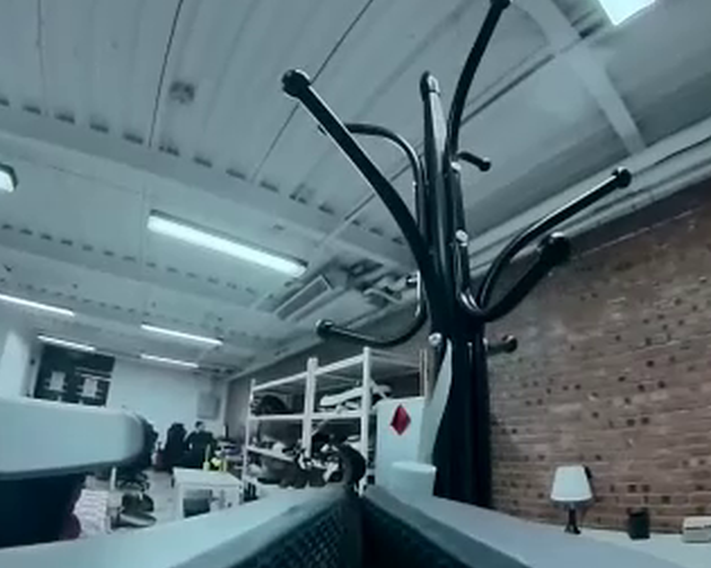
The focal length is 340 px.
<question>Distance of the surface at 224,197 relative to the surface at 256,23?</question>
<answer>1.15 metres</answer>
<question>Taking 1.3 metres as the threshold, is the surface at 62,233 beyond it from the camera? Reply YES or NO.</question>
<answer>YES</answer>
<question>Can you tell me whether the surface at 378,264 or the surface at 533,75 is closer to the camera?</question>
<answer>the surface at 533,75</answer>
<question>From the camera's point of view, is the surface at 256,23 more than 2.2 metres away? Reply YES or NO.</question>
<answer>NO</answer>
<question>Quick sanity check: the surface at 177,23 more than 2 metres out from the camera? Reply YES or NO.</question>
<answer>NO</answer>
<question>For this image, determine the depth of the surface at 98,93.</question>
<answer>1.60 metres</answer>
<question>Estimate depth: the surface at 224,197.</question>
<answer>2.22 metres</answer>
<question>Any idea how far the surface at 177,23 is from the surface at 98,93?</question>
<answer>0.72 metres</answer>
